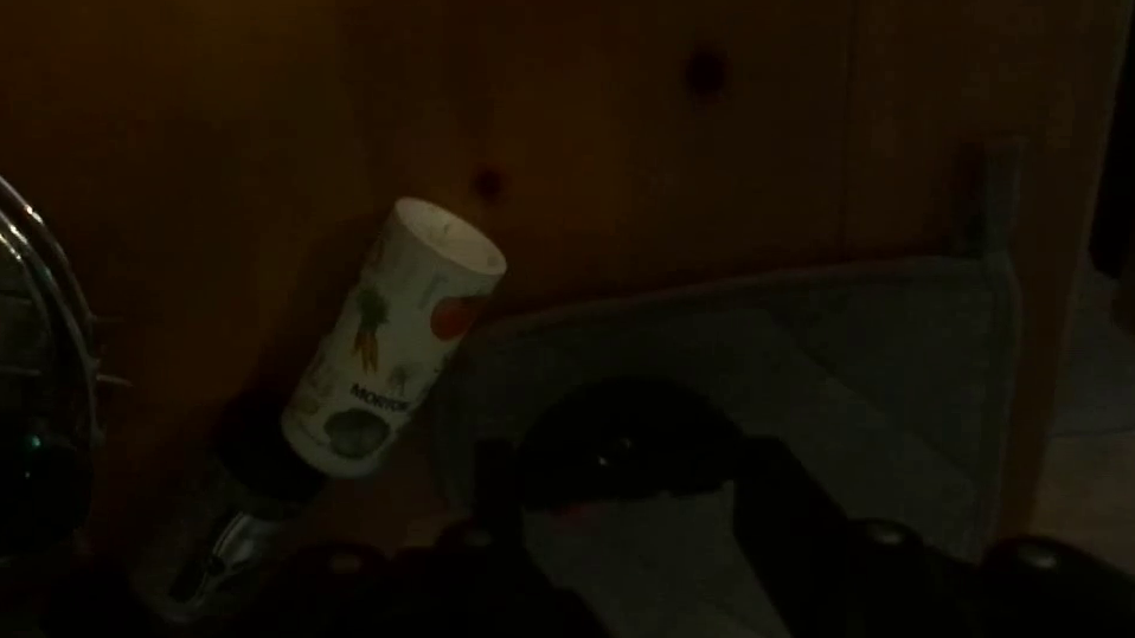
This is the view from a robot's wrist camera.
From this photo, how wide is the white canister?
0.037 meters
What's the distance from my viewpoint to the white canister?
0.262 meters
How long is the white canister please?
0.097 meters
